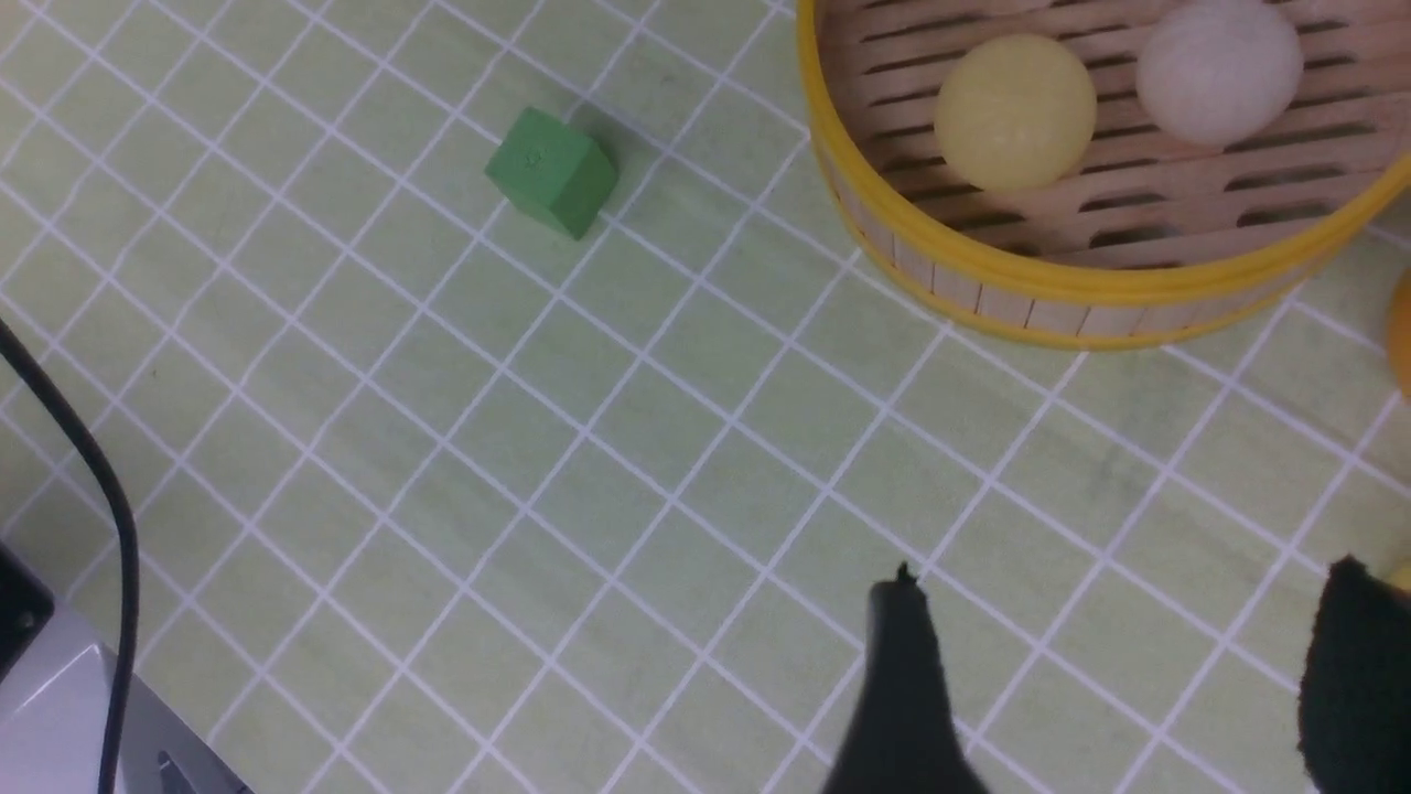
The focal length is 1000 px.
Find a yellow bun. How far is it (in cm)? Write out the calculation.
Location: (1016, 103)
Edge pixels: (936, 112), (1096, 112)
Size in pixels = 1096 - 936 = 160 px
True size ≈ 5.4 cm
Depth = focal length × true size / size in pixels = 1000 × 5.4 / 160 = 33.8 cm
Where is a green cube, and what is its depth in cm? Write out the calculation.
Location: (551, 172)
Edge pixels: (502, 142), (603, 203)
Size in pixels = √((603 - 502)² + (203 - 142)²) = 118 px
True size ≈ 4.7 cm
Depth = focal length × true size / size in pixels = 1000 × 4.7 / 118 = 39.8 cm
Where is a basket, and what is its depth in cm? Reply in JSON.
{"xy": [1163, 279], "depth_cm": 31.6}
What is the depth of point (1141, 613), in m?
0.357
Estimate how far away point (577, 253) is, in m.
0.431
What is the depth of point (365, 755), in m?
0.403
